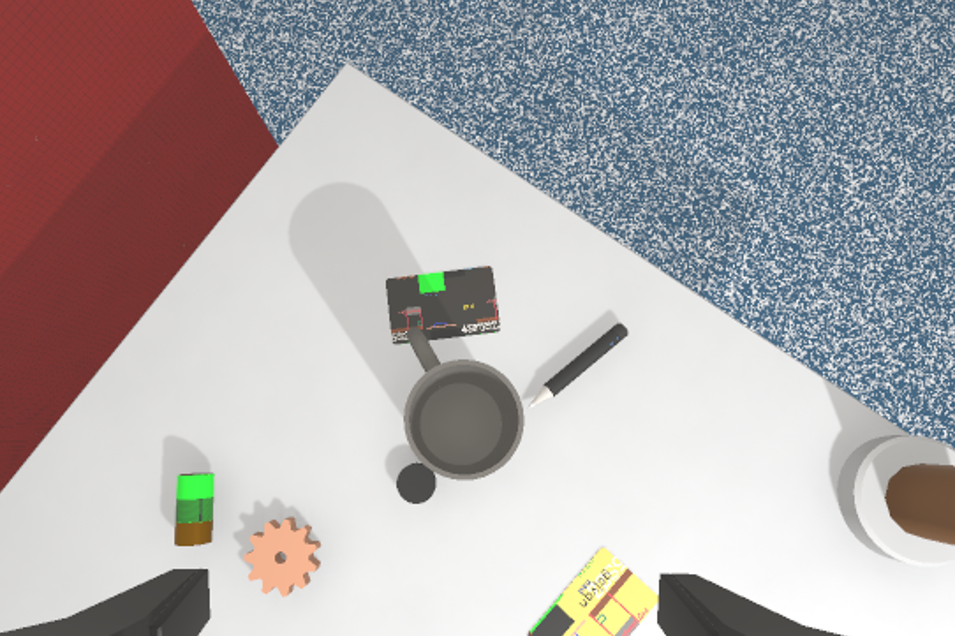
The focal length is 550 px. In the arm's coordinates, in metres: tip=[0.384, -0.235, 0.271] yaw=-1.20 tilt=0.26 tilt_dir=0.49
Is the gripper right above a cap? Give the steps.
Cap: pixel (416, 483)
Spot straight below the gripper: (446, 484)
Error right in the picture: about -0.023 m
Error up in the picture: about 0.001 m
Picture right, in the arm's axes = (cos(yaw), sin(yaw)) = (cos(-1.20), sin(-1.20)) = (0.362, -0.932)
Picture up, in the arm's axes = (-sin(yaw), cos(yaw)) = (0.932, 0.362)
Move = error right * picture right + error up * picture up = -0.023 * (0.362, -0.932) + 0.001 * (0.932, 0.362) = (-0.007, 0.022) m
Goal = tip + move = (0.384, -0.235) + (-0.007, 0.022) = (0.377, -0.213) m
Length of the move = sqrt((-0.007)^2 + 0.022^2) = 0.023 m
Lined up (within 0.02 m)? 0.023 >= 0.02, so no
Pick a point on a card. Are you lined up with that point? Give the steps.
Card: pixel (443, 303)
Spot straight below the gripper: (446, 484)
Error right in the picture: about -0.004 m
Error up in the picture: about 0.140 m
Picture right, in the arm's axes = (cos(yaw), sin(yaw)) = (cos(-1.20), sin(-1.20)) = (0.362, -0.932)
Picture up, in the arm's axes = (-sin(yaw), cos(yaw)) = (0.932, 0.362)
Move = error right * picture right + error up * picture up = -0.004 * (0.362, -0.932) + 0.140 * (0.932, 0.362) = (0.129, 0.054) m
Goal = tip + move = (0.384, -0.235) + (0.129, 0.054) = (0.513, -0.181) m
Length of the move = sqrt(0.129^2 + 0.054^2) = 0.140 m
Lined up (within 0.02 m)? 0.140 >= 0.02, so no
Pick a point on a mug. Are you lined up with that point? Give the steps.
Mug: pixel (460, 414)
Spot straight below the gripper: (446, 484)
Error right in the picture: about 0.010 m
Error up in the picture: about 0.053 m
Picture right, in the arm's axes = (cos(yaw), sin(yaw)) = (cos(-1.20), sin(-1.20)) = (0.362, -0.932)
Picture up, in the arm's axes = (-sin(yaw), cos(yaw)) = (0.932, 0.362)
Move = error right * picture right + error up * picture up = 0.010 * (0.362, -0.932) + 0.053 * (0.932, 0.362) = (0.053, 0.010) m
Goal = tip + move = (0.384, -0.235) + (0.053, 0.010) = (0.437, -0.225) m
Length of the move = sqrt(0.053^2 + 0.010^2) = 0.054 m
Lined up (within 0.02 m)? 0.054 >= 0.02, so no
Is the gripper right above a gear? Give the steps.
Gear: pixel (275, 564)
Spot straight below the gripper: (446, 484)
Error right in the picture: about -0.125 m
Error up in the picture: about -0.057 m
Picture right, in the arm's axes = (cos(yaw), sin(yaw)) = (cos(-1.20), sin(-1.20)) = (0.362, -0.932)
Picture up, in the arm's axes = (-sin(yaw), cos(yaw)) = (0.932, 0.362)
Move = error right * picture right + error up * picture up = -0.125 * (0.362, -0.932) + (-0.057) * (0.932, 0.362) = (-0.098, 0.096) m
Goal = tip + move = (0.384, -0.235) + (-0.098, 0.096) = (0.286, -0.139) m
Length of the move = sqrt((-0.098)^2 + 0.096^2) = 0.137 m
Lined up (within 0.02 m)? 0.137 >= 0.02, so no
